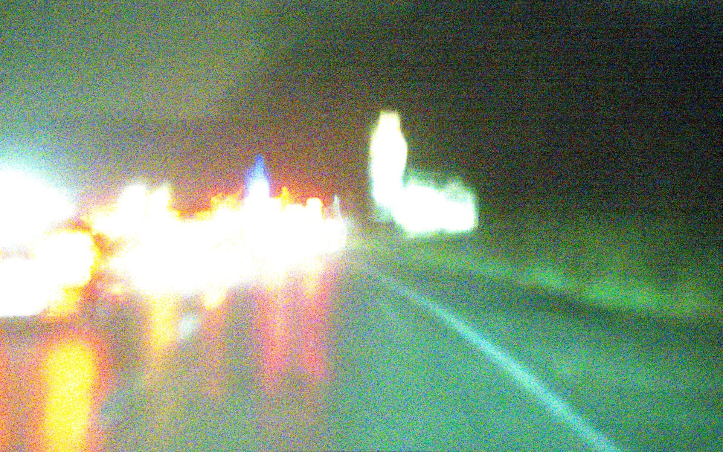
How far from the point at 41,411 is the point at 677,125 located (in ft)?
66.1

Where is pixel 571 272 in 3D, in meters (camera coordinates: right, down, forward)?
(4.62, 1.10, 28.08)

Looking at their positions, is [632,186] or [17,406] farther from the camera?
[632,186]

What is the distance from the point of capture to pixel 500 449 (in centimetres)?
829

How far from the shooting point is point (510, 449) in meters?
8.19

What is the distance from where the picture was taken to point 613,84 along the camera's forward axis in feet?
143

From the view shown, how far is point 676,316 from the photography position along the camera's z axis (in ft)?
69.1

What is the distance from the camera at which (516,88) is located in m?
60.8

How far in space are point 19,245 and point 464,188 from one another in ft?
78.4

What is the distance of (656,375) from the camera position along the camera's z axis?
1243 cm

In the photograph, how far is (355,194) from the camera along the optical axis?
41555mm

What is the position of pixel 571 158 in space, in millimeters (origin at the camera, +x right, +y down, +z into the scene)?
(5570, -1640, 33844)

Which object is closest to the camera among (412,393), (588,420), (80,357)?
(588,420)

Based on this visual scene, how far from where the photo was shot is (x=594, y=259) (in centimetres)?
2723

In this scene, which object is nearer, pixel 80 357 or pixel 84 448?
pixel 84 448

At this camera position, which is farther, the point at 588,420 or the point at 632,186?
the point at 632,186

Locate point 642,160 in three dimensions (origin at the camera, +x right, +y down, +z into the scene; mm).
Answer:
(5811, -1246, 26415)

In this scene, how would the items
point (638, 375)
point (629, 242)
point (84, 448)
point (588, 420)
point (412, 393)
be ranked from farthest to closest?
point (629, 242), point (638, 375), point (412, 393), point (588, 420), point (84, 448)

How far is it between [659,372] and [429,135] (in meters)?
29.2

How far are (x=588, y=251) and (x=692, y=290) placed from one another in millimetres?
5683

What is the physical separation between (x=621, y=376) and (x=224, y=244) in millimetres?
20434

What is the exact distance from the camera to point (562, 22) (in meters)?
43.4

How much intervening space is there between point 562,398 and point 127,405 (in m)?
3.53
